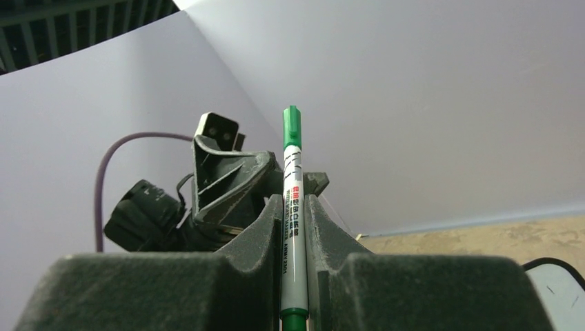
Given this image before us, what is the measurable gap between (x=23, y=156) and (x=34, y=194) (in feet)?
0.280

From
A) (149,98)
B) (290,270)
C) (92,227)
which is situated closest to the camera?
(290,270)

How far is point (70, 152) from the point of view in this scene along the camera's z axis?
2.185 feet

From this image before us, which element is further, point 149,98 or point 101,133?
point 149,98

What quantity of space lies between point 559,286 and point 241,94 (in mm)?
874

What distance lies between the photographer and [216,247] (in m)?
0.306

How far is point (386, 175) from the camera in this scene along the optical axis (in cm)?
79.6

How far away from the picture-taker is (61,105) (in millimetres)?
680

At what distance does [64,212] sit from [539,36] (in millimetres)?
934

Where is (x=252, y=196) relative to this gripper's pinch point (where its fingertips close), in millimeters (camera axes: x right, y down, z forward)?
(-44, 10, 150)

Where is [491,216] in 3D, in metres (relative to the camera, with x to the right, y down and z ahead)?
(0.434, 0.103, 0.667)

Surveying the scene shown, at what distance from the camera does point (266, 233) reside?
0.303ft

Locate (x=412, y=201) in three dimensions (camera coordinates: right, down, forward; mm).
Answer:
(303, 80, 790)

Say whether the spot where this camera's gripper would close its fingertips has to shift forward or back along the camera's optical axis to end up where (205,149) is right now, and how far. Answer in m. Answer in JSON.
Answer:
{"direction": "forward", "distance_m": 0.124}

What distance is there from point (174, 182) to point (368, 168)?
1.686ft

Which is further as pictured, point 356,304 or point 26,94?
point 26,94

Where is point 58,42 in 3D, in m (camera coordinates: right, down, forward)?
(-2.213, -1.183, 2.730)

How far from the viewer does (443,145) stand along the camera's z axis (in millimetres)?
650

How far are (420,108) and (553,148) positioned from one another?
241 mm

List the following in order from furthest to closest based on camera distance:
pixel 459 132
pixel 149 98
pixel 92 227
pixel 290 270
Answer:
pixel 149 98 → pixel 92 227 → pixel 459 132 → pixel 290 270

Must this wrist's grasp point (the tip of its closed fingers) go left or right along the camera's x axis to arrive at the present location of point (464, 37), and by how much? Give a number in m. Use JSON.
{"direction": "right", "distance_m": 0.290}

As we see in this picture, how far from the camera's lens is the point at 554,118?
0.498 meters

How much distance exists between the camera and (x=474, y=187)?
65.9cm

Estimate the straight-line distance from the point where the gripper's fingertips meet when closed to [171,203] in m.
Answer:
0.224

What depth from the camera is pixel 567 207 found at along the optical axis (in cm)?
55.9

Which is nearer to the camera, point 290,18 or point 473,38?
point 473,38

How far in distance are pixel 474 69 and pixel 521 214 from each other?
1.070ft
